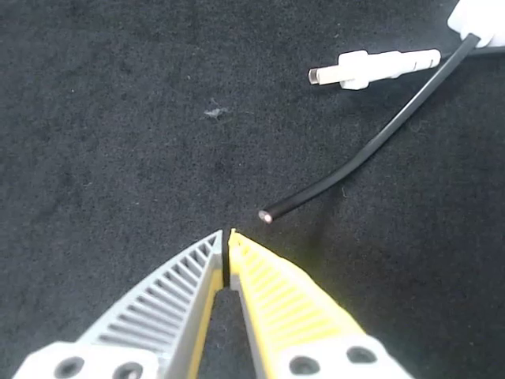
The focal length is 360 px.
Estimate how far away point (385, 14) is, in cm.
16.8
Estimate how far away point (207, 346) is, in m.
0.14
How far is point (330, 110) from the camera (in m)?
0.16
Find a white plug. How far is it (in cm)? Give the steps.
Position in the image: (358, 69)
Edges: (310, 70), (423, 69)
Size in pixels = sqrt((423 - 310)**2 + (70 - 69)**2) = 113 px
Real size ~ 4.8 cm
Depth = focal length * real size / size in pixels = 360 * 4.8 / 113 = 15.3 cm
